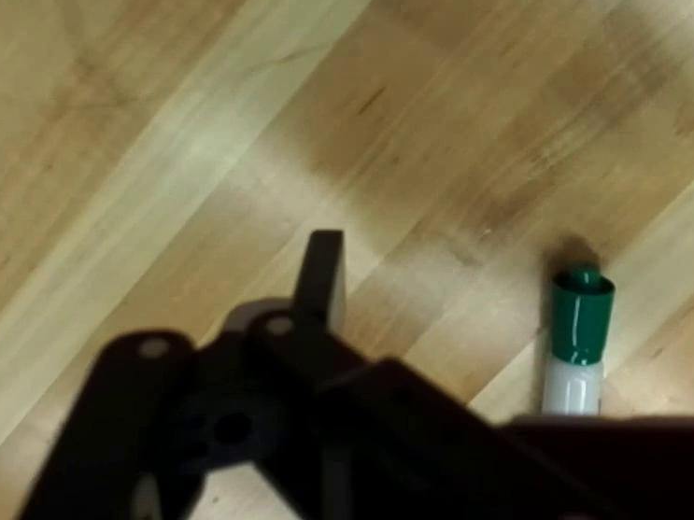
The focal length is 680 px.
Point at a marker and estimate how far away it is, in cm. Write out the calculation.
Pixel: (584, 289)
Opposite edges: (551, 337), (606, 342)
Span in the image = √((606 − 551)² + (342 − 337)²) = 55 px
Real span ≈ 1.6 cm
Distance from the camera = focal length × real span ÷ span in the image = 680 × 1.6 ÷ 55 = 19.8 cm
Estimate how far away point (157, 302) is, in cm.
21.6
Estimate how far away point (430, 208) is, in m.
0.209
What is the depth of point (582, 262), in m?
0.212
